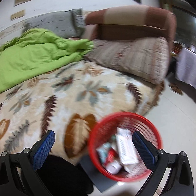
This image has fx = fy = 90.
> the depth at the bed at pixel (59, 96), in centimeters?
Maybe 36.3 centimeters.
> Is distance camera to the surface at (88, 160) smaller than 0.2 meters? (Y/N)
N
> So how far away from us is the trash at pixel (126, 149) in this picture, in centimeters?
I'd say 23.8 centimeters.
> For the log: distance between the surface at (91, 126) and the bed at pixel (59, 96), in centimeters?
Roughly 19.3 centimeters.
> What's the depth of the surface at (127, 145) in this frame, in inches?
9.8 inches, roughly.
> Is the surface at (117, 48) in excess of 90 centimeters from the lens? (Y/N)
N
